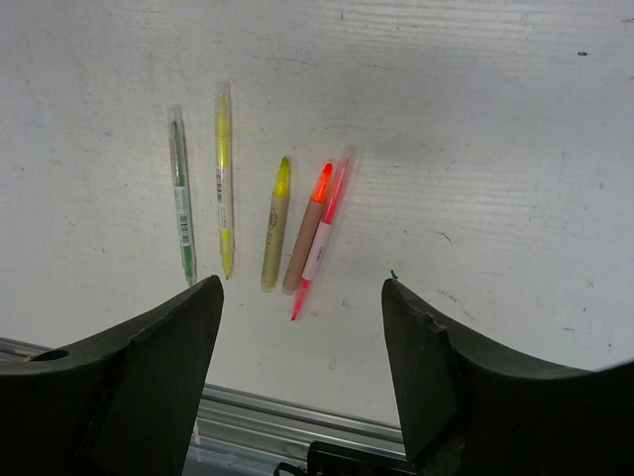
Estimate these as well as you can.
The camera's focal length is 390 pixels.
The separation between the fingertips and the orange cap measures 0.12 m.
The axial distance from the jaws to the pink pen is 0.09 m.
